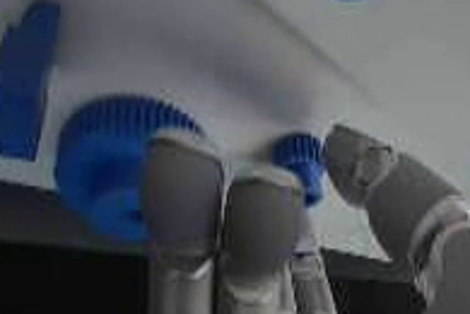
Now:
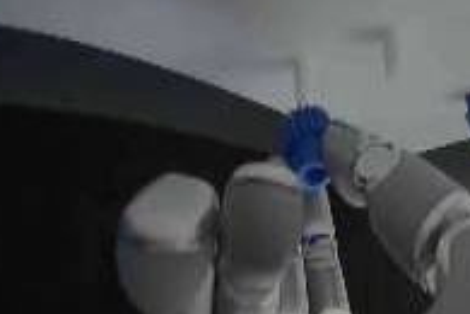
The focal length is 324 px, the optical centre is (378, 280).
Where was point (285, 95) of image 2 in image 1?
[349, 244]
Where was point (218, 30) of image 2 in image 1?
[319, 218]
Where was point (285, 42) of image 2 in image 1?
[356, 219]
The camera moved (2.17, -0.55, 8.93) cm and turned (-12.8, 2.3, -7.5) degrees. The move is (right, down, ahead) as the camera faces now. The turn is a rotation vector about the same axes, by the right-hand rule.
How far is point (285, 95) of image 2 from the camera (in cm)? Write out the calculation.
Match in image 1: (349, 244)
Lens distortion: too large to triangulate
Depth by eye ≈ 15.3 cm
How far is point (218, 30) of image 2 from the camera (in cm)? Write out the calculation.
Match in image 1: (319, 218)
Lens distortion: too large to triangulate
Depth by eye ≈ 9.8 cm
